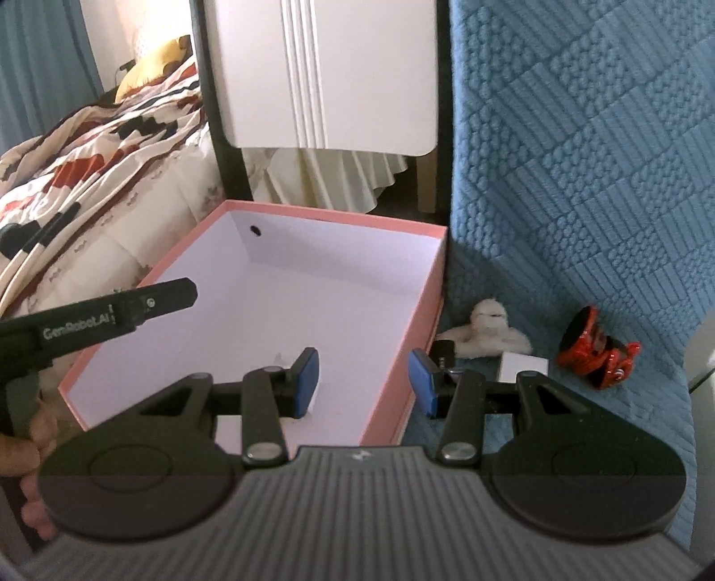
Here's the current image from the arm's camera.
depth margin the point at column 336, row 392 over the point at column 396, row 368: 11 centimeters
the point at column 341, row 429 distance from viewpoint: 30 centimeters
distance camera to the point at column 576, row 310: 31 centimeters
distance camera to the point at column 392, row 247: 36 centimeters
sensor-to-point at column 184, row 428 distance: 6 centimeters
